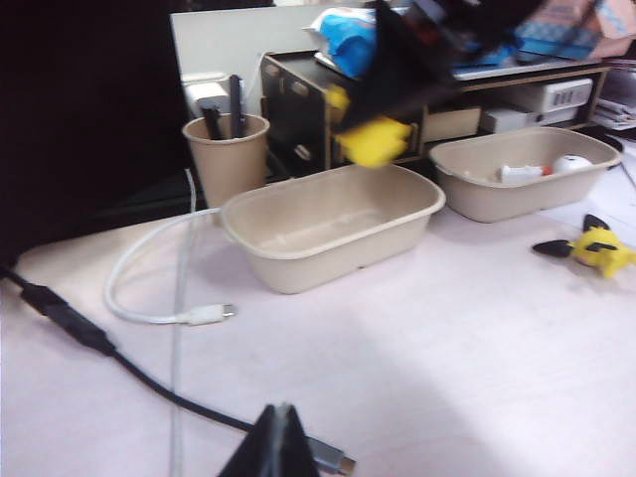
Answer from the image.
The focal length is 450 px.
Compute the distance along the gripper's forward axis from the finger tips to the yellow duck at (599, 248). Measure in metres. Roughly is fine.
The yellow duck at (599, 248) is 0.24 m ahead.
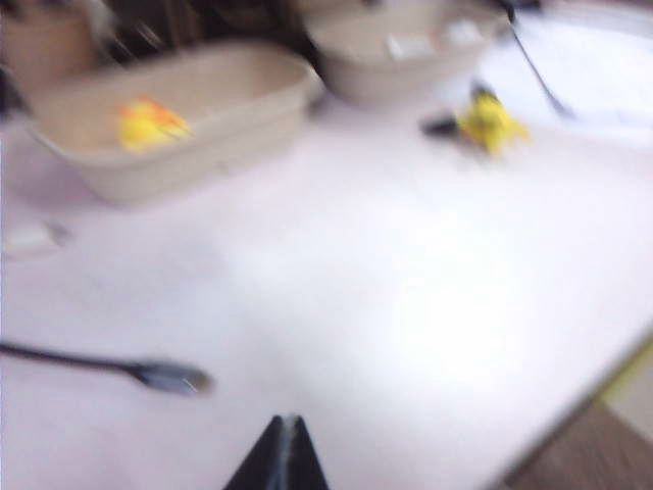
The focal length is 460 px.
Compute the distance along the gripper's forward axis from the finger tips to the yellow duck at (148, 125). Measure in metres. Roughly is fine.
The yellow duck at (148, 125) is 0.24 m ahead.
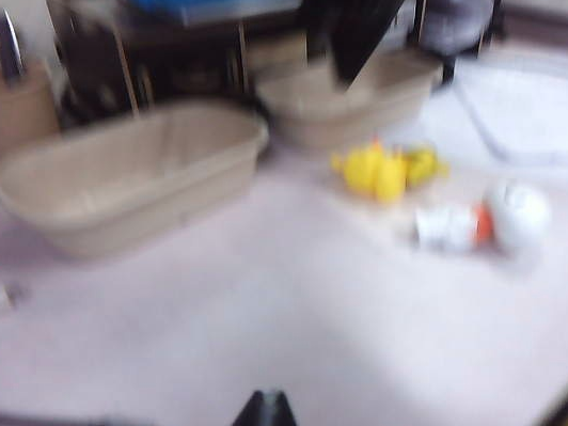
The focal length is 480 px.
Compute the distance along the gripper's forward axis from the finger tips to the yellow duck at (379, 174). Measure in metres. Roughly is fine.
The yellow duck at (379, 174) is 0.27 m ahead.
